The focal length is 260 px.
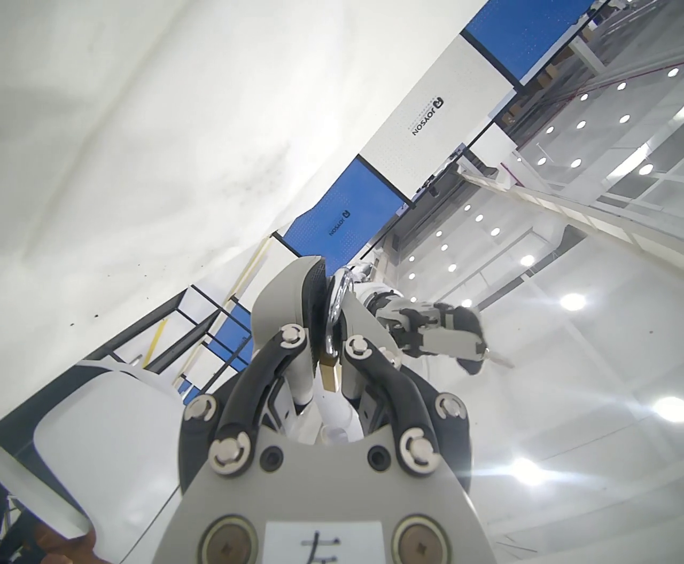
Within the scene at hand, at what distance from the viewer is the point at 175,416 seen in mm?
396

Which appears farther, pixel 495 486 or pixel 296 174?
pixel 495 486

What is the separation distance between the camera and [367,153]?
9.734 feet

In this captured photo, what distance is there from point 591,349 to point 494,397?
2541 mm

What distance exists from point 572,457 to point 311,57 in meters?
7.973

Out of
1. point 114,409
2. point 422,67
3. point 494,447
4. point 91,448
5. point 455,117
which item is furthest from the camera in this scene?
point 494,447

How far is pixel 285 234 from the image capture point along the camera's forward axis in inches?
146.94

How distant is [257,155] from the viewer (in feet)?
0.662

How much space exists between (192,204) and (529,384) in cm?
828.4

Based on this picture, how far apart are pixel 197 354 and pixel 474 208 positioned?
11.090 metres

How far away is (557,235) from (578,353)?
3.624 m

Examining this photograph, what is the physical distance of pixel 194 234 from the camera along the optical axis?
215 millimetres

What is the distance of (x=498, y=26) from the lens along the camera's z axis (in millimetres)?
2096

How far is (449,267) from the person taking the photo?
999.9 centimetres

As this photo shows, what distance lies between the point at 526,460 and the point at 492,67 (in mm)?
7585

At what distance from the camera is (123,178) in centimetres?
11.2

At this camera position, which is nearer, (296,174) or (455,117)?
(296,174)

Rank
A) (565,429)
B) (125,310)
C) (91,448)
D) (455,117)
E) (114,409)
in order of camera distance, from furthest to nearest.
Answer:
(565,429) > (455,117) > (114,409) > (91,448) > (125,310)

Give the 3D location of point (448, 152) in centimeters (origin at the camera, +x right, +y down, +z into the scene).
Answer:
(124.9, -141.6, 270.2)

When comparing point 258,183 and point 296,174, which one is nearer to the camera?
point 258,183

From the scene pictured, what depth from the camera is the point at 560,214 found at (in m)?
7.492

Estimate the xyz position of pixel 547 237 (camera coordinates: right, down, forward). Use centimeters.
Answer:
(665.7, -141.2, 760.3)

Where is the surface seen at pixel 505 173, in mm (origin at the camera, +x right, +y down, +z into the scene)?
(6309, -4006, 9031)
